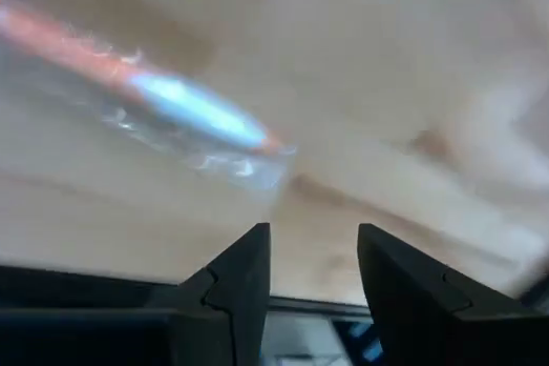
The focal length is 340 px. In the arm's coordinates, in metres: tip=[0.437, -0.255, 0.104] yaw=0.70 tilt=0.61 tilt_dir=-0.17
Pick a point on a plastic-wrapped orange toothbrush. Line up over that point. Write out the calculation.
Plastic-wrapped orange toothbrush: at (186, 112)
Spot straight below the gripper: (231, 106)
Gap right in the picture ≈ -0.021 m
Gap up in the picture ≈ 0.002 m
Picture right, in the arm's axes = (cos(yaw), sin(yaw)) = (cos(0.70), sin(0.70)) = (0.765, 0.644)
Picture up, in the arm's axes = (-sin(yaw), cos(yaw)) = (-0.644, 0.765)
Move = gap right × picture right + gap up × picture up = -0.021 × (0.765, 0.644) + 0.002 × (-0.644, 0.765) = (-0.017, -0.012) m
Target = tip + move = (0.437, -0.255) + (-0.017, -0.012) = (0.420, -0.267) m
Length of the move = √((-0.017)² + (-0.012)²) = 0.021 m
Lined up already (within 0.02 m)? 0.021 ≥ 0.02, so no
